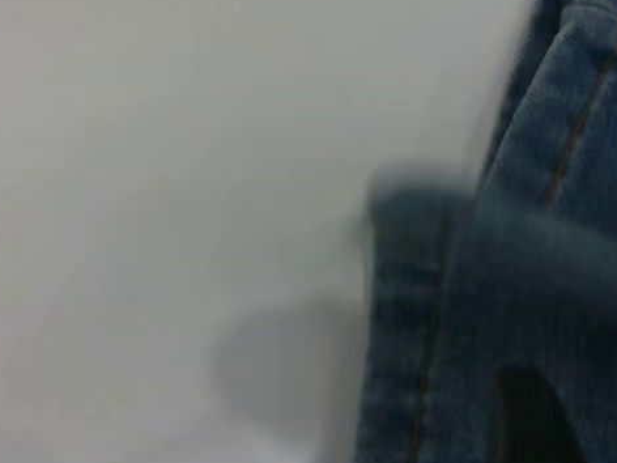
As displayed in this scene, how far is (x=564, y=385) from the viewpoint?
16.8 centimetres

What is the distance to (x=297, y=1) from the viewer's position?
0.655 ft

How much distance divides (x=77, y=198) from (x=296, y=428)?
0.071 m

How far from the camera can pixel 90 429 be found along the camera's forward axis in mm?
167

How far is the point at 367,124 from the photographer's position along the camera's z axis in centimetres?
18.9

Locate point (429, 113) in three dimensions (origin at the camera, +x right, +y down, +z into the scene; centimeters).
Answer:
(2.9, -2.8, 19.0)

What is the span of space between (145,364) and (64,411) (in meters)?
0.018

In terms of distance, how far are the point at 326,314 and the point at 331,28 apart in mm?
72

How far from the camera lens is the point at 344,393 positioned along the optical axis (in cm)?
16.9

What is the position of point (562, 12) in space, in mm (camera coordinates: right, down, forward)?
(63, -54, 196)

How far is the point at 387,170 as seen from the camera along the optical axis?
0.185 m

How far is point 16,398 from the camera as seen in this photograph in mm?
168

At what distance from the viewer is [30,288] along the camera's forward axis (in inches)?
6.92

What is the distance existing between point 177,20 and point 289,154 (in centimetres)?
4.5

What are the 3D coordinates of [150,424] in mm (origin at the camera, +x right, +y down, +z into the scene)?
(-32, 40, 167)

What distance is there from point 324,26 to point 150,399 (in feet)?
0.319

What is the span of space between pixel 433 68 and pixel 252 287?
0.069m

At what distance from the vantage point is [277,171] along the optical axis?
185mm
